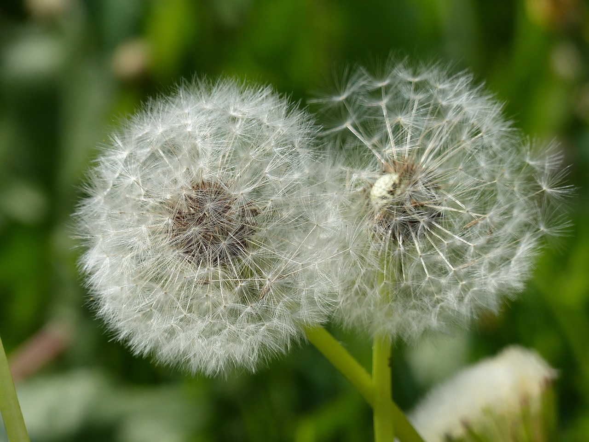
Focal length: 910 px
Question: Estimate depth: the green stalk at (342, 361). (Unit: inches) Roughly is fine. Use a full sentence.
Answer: In camera coordinates, the green stalk at (342, 361) has a depth of 5 inches.

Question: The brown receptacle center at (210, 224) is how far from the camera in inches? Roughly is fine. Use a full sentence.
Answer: The brown receptacle center at (210, 224) lies at roughly 6 inches from the camera.

